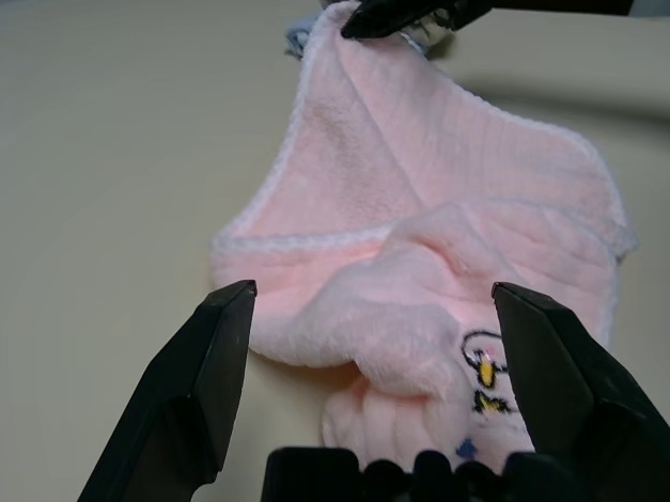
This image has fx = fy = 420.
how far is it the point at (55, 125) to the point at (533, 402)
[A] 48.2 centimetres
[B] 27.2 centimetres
[A]

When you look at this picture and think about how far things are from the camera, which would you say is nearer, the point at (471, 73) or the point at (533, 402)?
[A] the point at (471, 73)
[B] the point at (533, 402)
[B]

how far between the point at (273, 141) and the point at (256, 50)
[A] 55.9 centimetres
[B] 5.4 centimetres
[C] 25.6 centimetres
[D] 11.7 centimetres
[C]

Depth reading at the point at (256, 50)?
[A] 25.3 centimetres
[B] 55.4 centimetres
[B]

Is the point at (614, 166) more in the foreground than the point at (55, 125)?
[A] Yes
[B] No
[A]

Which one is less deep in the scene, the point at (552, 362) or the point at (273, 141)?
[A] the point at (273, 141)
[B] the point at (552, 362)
[B]

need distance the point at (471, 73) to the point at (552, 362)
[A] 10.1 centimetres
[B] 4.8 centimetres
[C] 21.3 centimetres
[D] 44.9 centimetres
[D]

